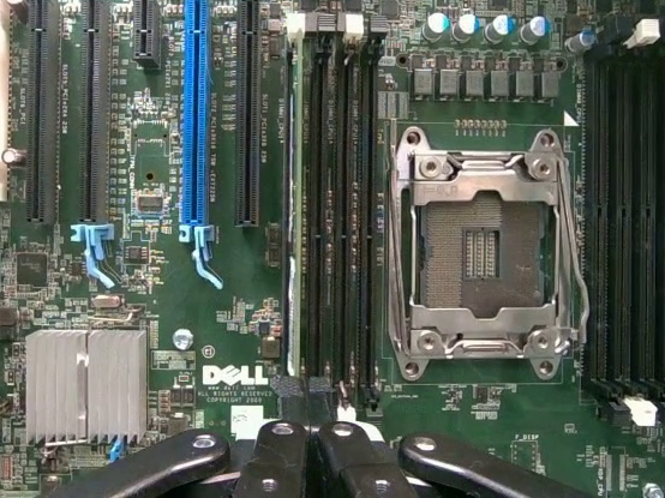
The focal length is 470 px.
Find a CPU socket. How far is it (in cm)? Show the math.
Pixel: (485, 261)
Opposite edges: (486, 152), (488, 358)
Apparent size = sqrt((488 - 486)**2 + (358 - 152)**2) = 206 px
Real size ~ 8.5 cm
Depth = focal length * real size / apparent size = 470 * 8.5 / 206 = 19.4 cm
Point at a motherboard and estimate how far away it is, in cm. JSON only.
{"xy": [228, 168], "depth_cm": 19.5}
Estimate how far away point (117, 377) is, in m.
0.185
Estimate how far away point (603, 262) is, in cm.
19.5
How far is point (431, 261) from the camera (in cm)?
19.3
